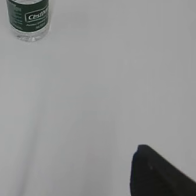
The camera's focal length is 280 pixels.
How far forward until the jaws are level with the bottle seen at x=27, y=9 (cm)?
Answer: approximately 30.2 centimeters
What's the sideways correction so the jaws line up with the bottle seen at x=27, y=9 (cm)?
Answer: 3.7 centimeters to the left
